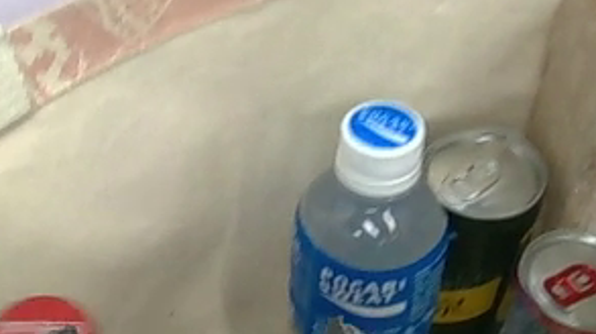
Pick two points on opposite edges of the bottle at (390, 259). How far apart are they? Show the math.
Real size: about 6.1 cm
Edges: (291, 259), (444, 259)
Size in pixels = 444 - 291 = 153 px
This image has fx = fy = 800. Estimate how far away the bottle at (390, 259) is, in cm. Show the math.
Distance = focal length * real size / size in pixels = 800 * 6.1 / 153 = 31.9 cm
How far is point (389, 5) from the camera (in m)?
0.32
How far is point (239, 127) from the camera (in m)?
0.34
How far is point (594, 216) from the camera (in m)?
0.34
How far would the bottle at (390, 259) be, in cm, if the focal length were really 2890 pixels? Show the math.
Distance = focal length * real size / size in pixels = 2890 * 6.1 / 153 = 115.2 cm
